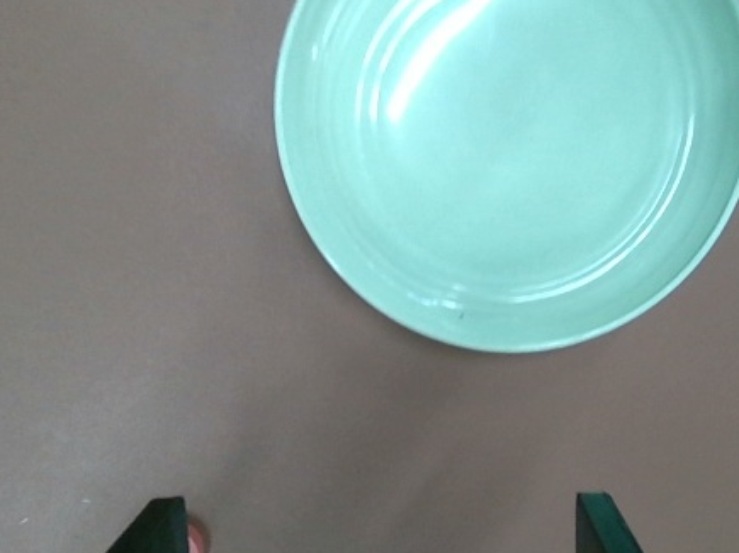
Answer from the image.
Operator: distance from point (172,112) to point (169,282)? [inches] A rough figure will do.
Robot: 3 in.
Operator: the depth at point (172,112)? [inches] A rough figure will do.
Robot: 11 in.
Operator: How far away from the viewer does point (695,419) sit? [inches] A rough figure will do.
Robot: 12 in.
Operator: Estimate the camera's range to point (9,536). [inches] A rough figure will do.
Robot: 13 in.
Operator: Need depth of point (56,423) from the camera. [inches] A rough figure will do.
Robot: 12 in.
